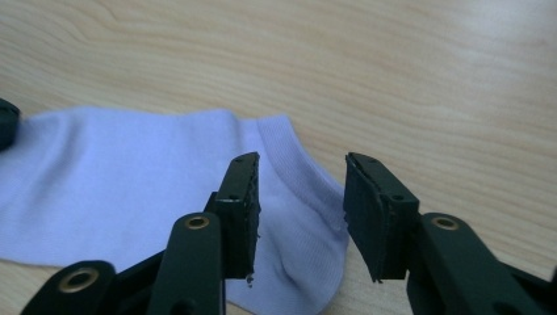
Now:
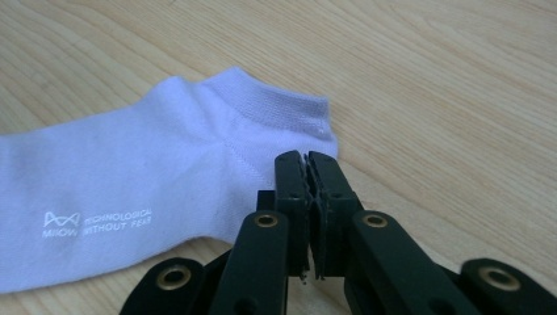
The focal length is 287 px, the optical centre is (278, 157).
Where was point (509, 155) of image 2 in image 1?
out of view
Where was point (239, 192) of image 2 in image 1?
out of view
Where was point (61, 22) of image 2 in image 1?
out of view
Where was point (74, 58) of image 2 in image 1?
out of view
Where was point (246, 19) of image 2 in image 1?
out of view
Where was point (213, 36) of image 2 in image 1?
out of view
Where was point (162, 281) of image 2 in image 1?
on the gripper
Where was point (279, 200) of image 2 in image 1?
on the gripper
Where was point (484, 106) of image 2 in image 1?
out of view
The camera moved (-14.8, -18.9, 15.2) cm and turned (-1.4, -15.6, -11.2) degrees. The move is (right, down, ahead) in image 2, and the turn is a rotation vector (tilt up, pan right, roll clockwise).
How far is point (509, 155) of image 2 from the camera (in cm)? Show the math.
In image 1: out of view, so can't triangulate
Depth ~ 11.1 cm
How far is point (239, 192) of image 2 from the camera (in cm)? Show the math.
In image 1: out of view, so can't triangulate
Depth ~ 9.3 cm
